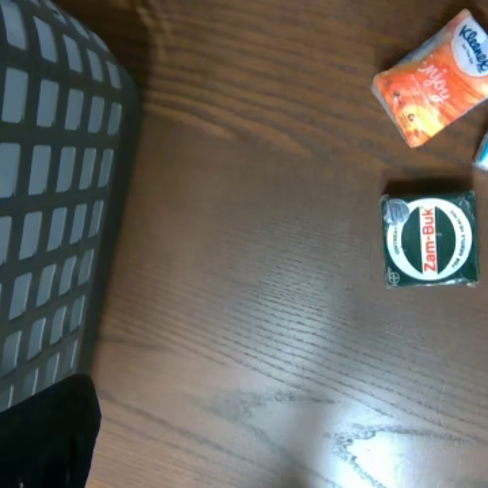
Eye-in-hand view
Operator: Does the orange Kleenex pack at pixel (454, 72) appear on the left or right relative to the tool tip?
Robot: right
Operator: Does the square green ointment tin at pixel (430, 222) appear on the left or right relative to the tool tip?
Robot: right
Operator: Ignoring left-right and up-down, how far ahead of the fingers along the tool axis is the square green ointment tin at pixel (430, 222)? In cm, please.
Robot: 19.9
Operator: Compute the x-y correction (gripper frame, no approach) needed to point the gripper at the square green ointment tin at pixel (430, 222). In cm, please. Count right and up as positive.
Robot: 8.3, -4.4
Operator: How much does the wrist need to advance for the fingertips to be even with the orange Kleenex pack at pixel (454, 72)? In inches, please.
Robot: 8.5
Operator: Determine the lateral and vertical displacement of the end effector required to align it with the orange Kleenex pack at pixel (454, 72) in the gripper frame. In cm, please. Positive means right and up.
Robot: 9.1, 4.9
